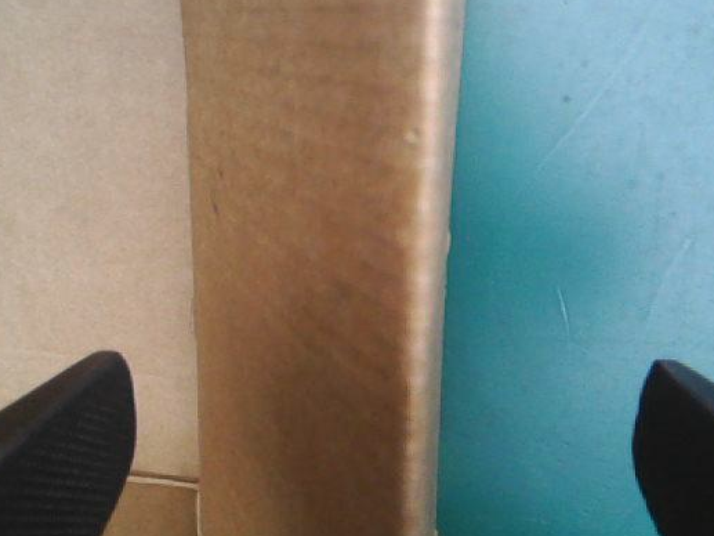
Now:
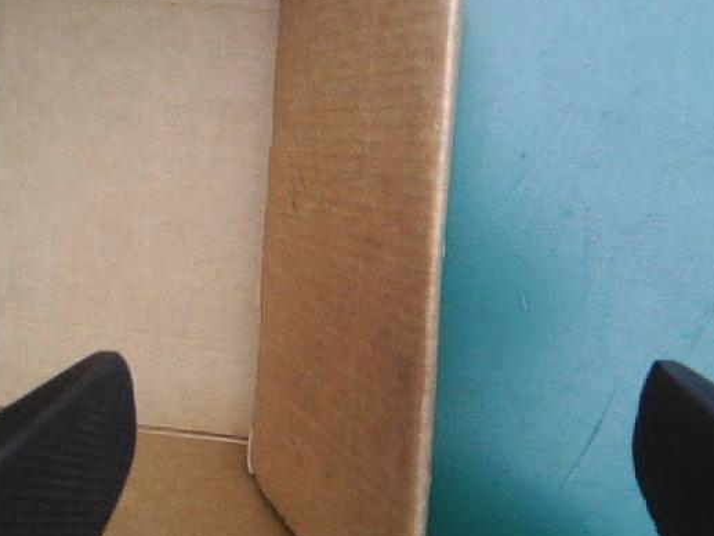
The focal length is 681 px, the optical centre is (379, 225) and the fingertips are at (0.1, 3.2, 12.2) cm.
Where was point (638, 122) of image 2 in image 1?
out of view
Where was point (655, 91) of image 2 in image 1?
out of view
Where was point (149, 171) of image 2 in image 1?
[28, 135]
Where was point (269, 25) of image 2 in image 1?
out of view
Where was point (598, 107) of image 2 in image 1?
[684, 19]
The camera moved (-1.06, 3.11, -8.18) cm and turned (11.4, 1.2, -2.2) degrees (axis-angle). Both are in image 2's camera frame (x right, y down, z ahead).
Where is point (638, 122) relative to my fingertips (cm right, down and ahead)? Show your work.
In image 1: out of view, so can't triangulate
Estimated depth: about 25.3 cm
Right of the camera = (x - centre x) * depth / focal length = (638 - 379) * 25.3 / 681 = 9.6 cm
Down from the camera = (y - centre y) * depth / focal length = (122 - 225) * 25.3 / 681 = -3.8 cm
From the fingertips = (right, down, depth) - fingertips = (9.6, -3.8, 25.3) - (0.1, 3.2, 12.2) = (9.5, -7.0, 13.1) cm
Is that point where the fingertips would close? no
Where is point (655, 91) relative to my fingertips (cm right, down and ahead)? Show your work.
In image 1: out of view, so can't triangulate
Estimated depth: about 25.2 cm
Right of the camera = (x - centre x) * depth / focal length = (655 - 379) * 25.2 / 681 = 10.2 cm
Down from the camera = (y - centre y) * depth / focal length = (91 - 225) * 25.2 / 681 = -5.0 cm
From the fingertips = (right, down, depth) - fingertips = (10.2, -5.0, 25.2) - (0.1, 3.2, 12.2) = (10.1, -8.2, 13.0) cm
Is that point where the fingertips would close? no
